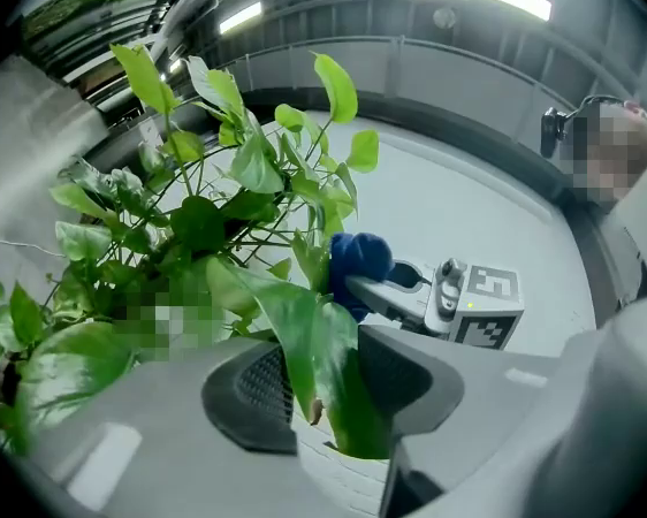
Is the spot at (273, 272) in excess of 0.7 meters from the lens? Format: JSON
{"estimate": false}
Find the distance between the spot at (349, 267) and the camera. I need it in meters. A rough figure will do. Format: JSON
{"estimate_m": 0.21}
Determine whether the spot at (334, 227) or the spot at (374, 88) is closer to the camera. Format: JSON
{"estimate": "spot at (334, 227)"}
